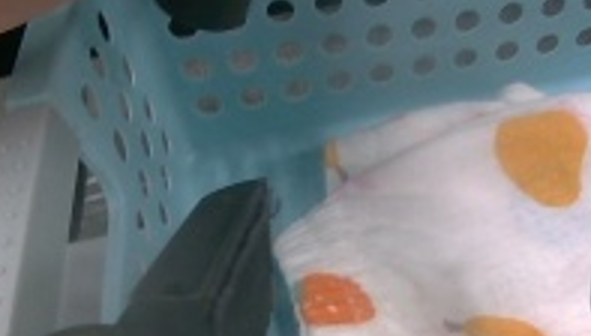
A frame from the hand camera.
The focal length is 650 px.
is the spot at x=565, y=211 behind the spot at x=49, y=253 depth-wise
yes
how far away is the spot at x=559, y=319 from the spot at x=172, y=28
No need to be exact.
14 cm
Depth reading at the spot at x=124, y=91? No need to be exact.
19 cm
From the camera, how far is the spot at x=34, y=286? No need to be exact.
12 cm
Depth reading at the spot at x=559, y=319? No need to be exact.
16 cm
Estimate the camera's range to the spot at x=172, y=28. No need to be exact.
21 cm
